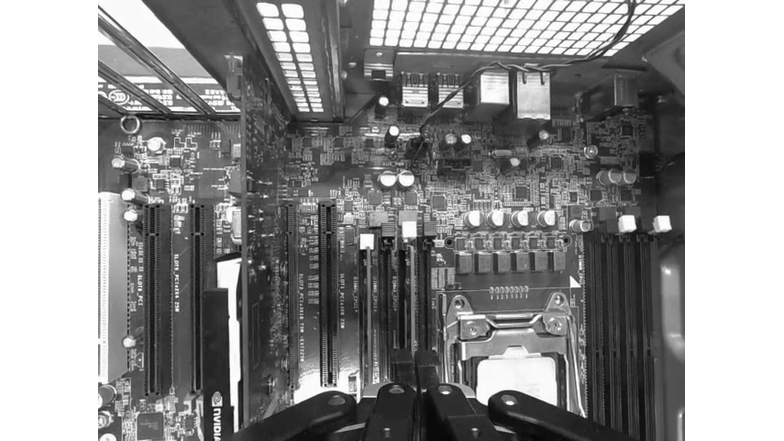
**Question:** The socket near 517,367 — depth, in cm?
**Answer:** 18.7 cm

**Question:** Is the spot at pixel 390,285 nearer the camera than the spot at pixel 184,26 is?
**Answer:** no

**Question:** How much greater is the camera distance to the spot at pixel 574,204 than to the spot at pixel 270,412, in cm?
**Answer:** 6.4 cm

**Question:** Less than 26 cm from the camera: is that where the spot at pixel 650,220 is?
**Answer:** yes

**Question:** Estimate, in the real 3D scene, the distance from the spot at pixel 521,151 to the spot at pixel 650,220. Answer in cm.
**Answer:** 7.5 cm

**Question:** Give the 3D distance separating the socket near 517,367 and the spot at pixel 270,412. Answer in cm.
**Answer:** 12.2 cm

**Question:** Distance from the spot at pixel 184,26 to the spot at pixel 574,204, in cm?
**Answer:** 19.4 cm

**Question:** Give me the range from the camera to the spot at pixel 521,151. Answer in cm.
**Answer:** 19.8 cm

